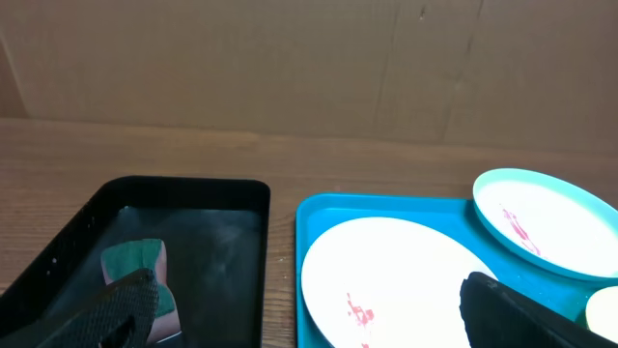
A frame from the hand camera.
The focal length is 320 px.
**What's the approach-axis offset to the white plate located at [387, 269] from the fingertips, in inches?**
6.9 inches

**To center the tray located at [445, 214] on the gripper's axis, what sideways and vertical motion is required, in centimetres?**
right by 18.0 centimetres, down by 15.9 centimetres

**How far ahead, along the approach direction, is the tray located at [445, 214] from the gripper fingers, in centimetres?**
28.2 centimetres

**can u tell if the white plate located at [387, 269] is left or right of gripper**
right

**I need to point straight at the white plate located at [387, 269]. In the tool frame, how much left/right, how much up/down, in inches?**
right by 3.1 inches, down by 6.1 inches

